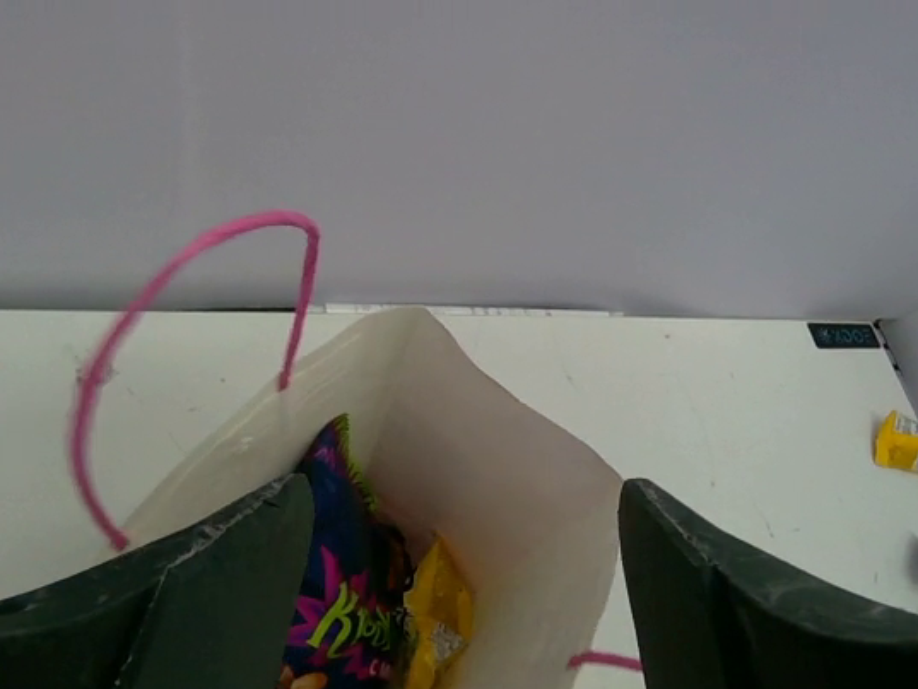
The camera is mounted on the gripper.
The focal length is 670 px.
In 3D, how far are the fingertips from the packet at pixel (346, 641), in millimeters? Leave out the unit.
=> 233
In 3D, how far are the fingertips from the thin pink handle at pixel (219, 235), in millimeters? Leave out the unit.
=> 373
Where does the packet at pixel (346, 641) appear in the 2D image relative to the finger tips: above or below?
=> below
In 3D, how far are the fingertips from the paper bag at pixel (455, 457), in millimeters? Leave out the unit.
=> 171
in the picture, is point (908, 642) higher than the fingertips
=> no
